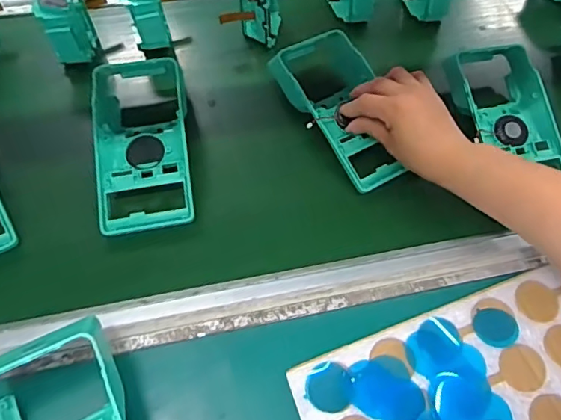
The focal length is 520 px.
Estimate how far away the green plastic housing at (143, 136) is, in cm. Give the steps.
Opposite edges: (135, 61), (147, 231)
Physical size ≈ 16.0 cm
Apparent size = √((147 − 135)² + (231 − 61)²) = 170 px
Distance from the camera = focal length × physical size / apparent size = 520 × 16.0 / 170 = 48.9 cm
